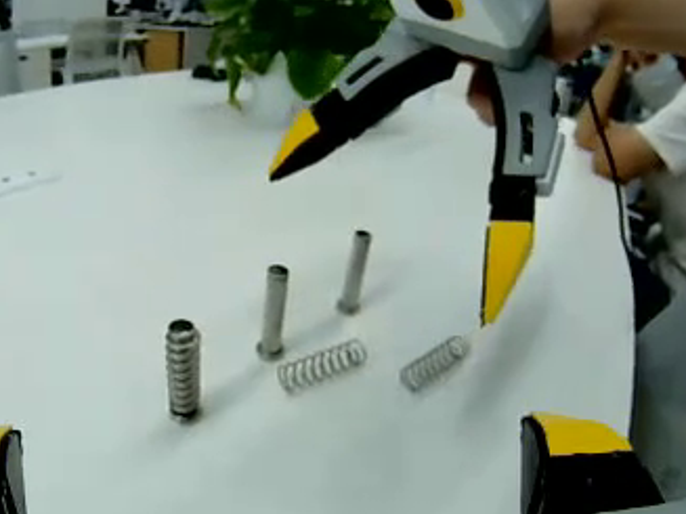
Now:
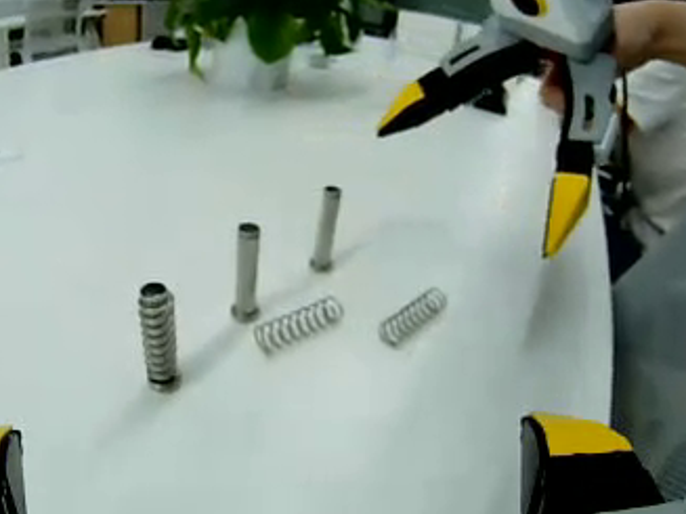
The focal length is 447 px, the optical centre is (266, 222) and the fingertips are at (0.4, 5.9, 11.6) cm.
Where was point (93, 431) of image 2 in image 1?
[113, 456]
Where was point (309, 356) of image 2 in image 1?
[331, 397]
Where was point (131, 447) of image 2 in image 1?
[150, 476]
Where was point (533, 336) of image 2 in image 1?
[556, 384]
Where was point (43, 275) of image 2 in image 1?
[72, 300]
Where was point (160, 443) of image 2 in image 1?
[180, 474]
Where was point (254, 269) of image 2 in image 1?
[282, 309]
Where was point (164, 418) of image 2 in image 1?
[185, 450]
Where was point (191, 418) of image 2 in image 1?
[212, 452]
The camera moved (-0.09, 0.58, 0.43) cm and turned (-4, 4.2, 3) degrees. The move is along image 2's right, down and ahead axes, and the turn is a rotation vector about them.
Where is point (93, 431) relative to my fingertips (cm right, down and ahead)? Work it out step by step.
Match in image 1: (113, 456)
Lens distortion: too large to triangulate
Depth ≈ 18.0 cm
Right of the camera ≈ -8.0 cm
Down from the camera ≈ 9.7 cm
Offset = (right, down, depth) − fingertips = (-8.0, 9.7, 18.0) − (0.4, 5.9, 11.6) = (-8.4, 3.8, 6.4) cm
Between the fingers? no
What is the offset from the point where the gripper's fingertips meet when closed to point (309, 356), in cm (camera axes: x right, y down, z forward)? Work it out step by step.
Match in image 1: (331, 397)
Lens distortion: small
Corrected for the turn = (331, 397) rotated by (4, -4.2, -3) degrees = (305, 358)
Disparity in x = 305 − 309 = -4 px, too small to triangulate
Depth ≈ 23.5 cm
Right of the camera ≈ 2.4 cm
Down from the camera ≈ 7.3 cm
Offset = (right, down, depth) − fingertips = (2.4, 7.3, 23.5) − (0.4, 5.9, 11.6) = (2.0, 1.4, 11.9) cm
Between the fingers? no
